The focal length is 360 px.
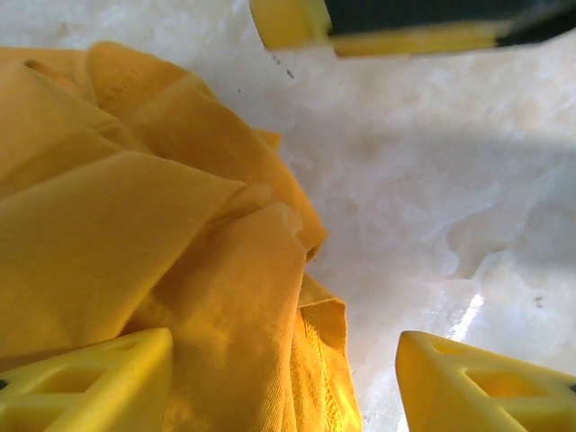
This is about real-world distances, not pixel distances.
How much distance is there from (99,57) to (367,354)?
18.6 centimetres

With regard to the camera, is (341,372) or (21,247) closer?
(21,247)

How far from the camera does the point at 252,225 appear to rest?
0.11m

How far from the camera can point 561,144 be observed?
0.21 metres

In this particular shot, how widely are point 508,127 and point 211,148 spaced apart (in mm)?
177

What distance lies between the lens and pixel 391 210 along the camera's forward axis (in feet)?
0.64

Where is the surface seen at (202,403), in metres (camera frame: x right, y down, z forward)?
(-0.021, 0.048, 0.092)

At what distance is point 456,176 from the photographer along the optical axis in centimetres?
20.0

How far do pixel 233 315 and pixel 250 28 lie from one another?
20.1 centimetres

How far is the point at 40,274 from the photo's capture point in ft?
0.25

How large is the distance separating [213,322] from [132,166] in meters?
0.05

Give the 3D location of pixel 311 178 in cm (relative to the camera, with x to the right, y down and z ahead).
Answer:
(1.7, -2.3, 20.0)

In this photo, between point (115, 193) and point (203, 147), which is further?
point (203, 147)

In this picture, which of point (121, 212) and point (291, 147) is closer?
point (121, 212)

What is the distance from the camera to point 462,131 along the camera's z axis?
208mm

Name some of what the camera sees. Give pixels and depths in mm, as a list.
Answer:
- t-shirt [225,270]: 99 mm

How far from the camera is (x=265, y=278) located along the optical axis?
0.10 metres

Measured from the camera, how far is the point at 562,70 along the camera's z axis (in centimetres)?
22.0
